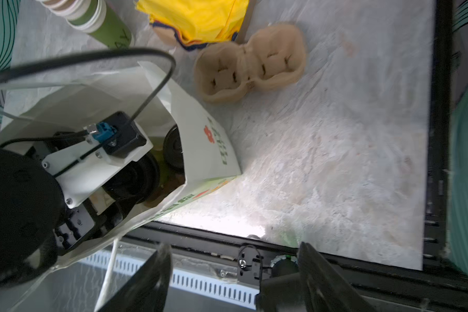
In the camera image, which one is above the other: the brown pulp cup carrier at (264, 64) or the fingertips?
The brown pulp cup carrier at (264, 64)
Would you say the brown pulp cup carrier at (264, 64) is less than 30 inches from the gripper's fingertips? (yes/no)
Yes
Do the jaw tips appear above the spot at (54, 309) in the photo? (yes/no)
Yes
